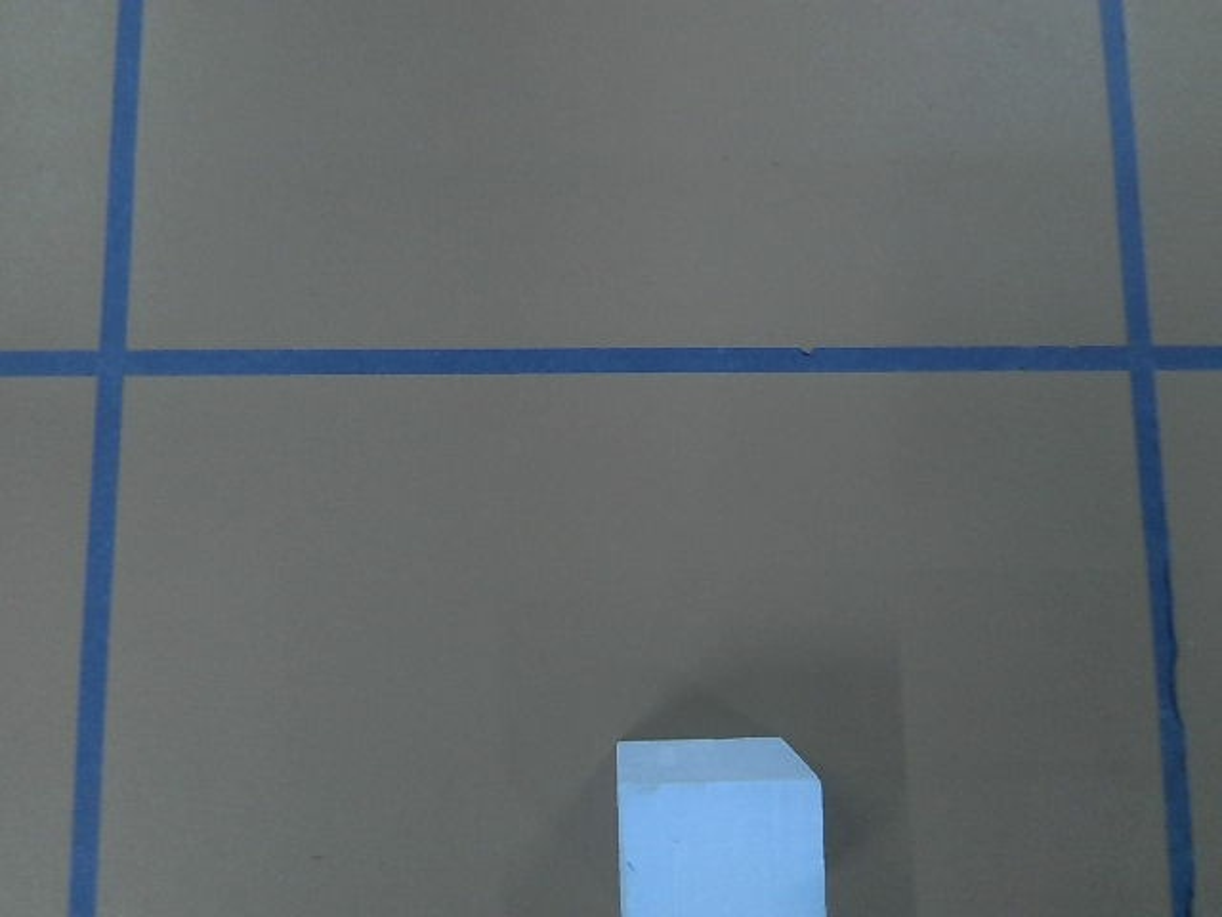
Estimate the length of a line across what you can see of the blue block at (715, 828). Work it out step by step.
Physical size ≈ 6.0 cm
Endpoints: (620, 831), (822, 826)
Size in the image = √((822 − 620)² + (831 − 826)²) = 202 px
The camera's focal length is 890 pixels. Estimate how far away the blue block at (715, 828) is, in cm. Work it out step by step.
Distance from the camera = focal length × physical size / size in the image = 890 × 6.0 / 202 = 26.4 cm
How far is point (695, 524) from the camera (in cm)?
34.3
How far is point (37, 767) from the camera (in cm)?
32.6
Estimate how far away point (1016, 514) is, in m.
0.347
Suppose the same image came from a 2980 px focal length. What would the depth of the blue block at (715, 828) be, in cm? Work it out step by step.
Distance from the camera = focal length × physical size / size in the image = 2980 × 6.0 / 202 = 88.5 cm
